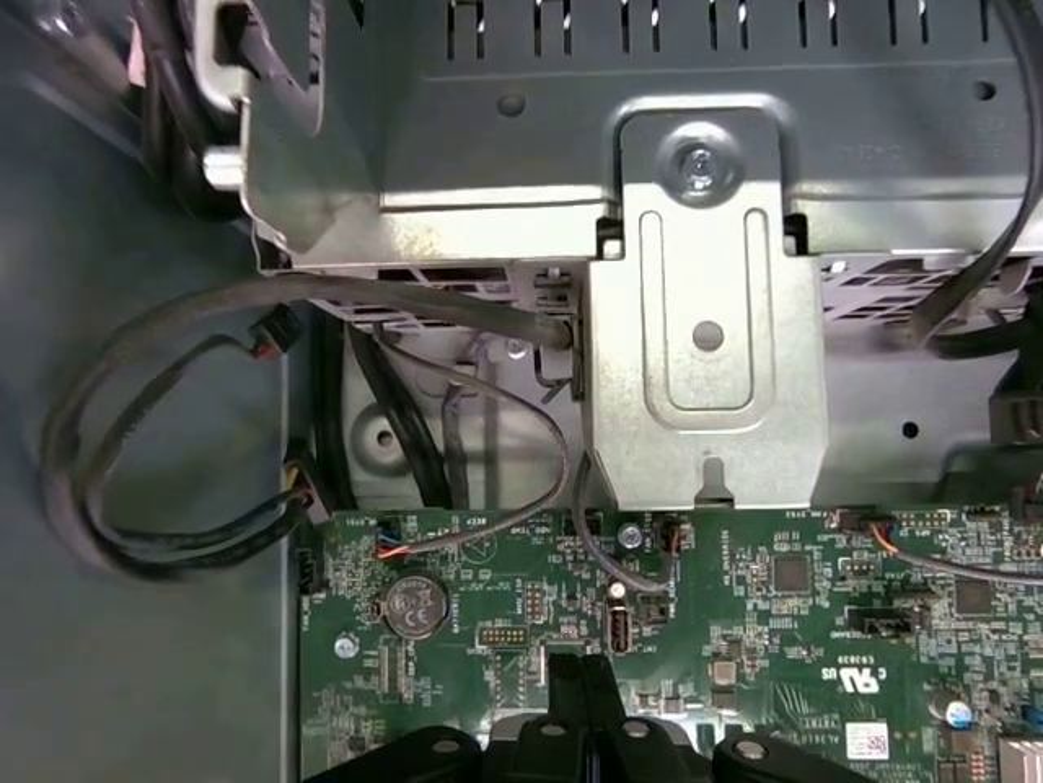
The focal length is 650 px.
Prompt: Is the metal bracket located at column 719, row 379 thinner than 30 mm in width? (yes/no)
Response: No

Prompt: the move from the green circuit board located at column 791, row 632 to the metal bracket located at column 719, row 379 in camera left/right, up/down, forward/back? (Unit: mm)
Response: 47 left, then 79 up, then 76 back

